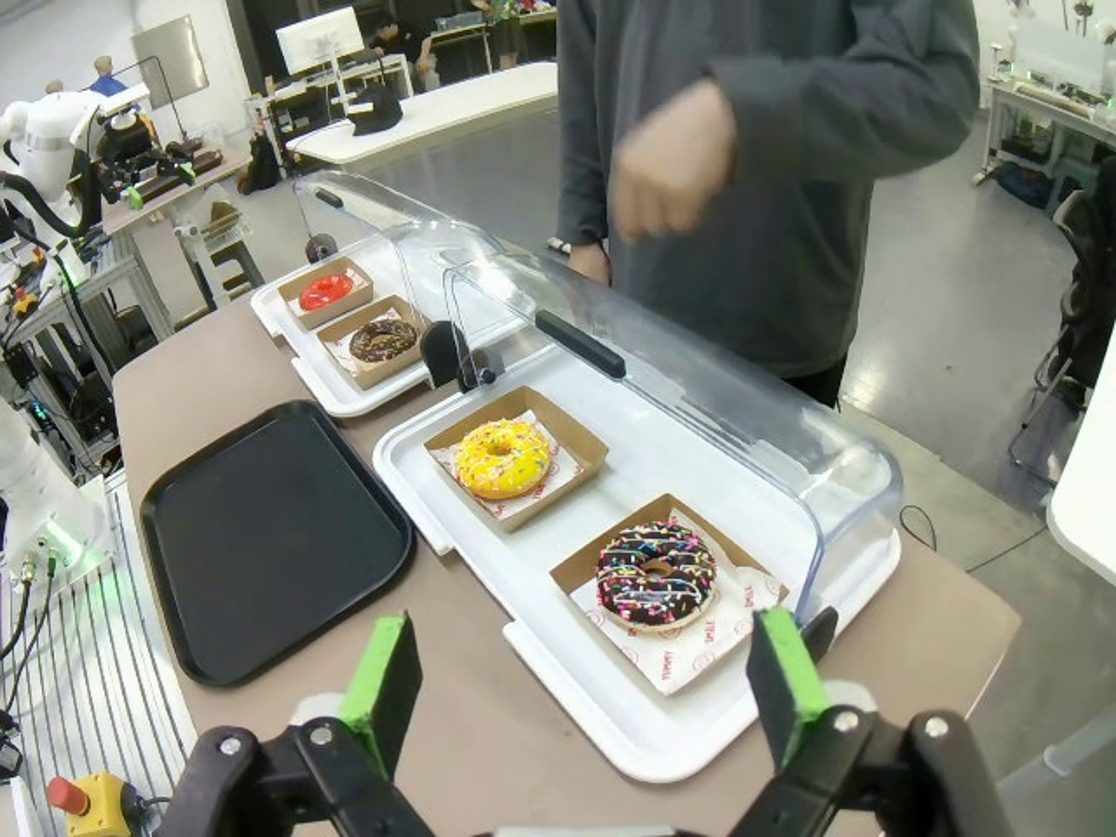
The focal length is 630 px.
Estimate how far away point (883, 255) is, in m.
2.393
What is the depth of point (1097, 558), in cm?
42.7
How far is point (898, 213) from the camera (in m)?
2.660
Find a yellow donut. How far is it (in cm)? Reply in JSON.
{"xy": [506, 454], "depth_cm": 60.0}
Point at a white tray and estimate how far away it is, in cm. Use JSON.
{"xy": [660, 740], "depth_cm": 39.8}
